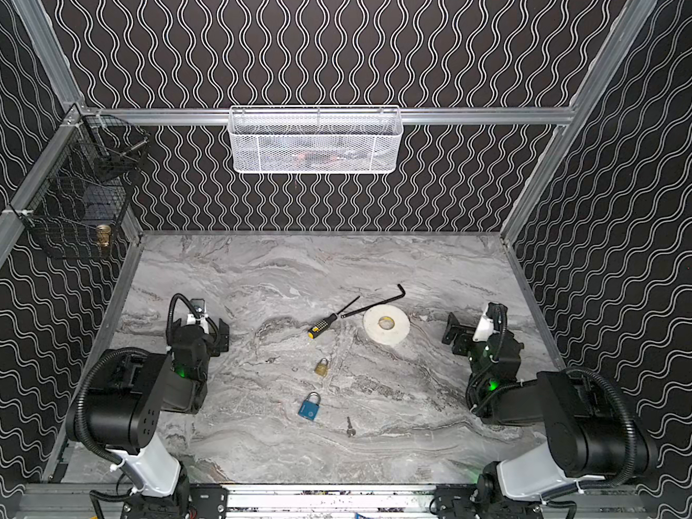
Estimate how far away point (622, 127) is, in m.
0.826
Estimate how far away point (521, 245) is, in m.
1.203
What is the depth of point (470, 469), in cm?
80.6
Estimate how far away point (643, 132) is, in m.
0.761
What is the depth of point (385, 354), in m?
0.966
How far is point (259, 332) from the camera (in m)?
1.004
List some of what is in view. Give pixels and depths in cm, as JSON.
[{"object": "black hex key", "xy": [399, 287], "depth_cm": 109.6}]
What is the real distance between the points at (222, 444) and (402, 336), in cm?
49.8
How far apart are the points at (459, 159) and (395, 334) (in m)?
0.507
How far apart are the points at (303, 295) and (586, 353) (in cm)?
69.2
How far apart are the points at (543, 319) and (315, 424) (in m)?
0.716
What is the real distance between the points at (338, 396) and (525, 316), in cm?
55.1
